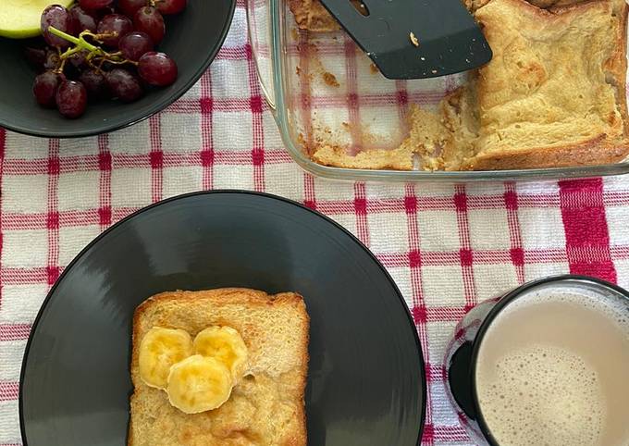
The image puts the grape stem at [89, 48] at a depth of 600mm.
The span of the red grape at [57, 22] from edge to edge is 17mm.
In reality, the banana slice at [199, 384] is 34mm wide.
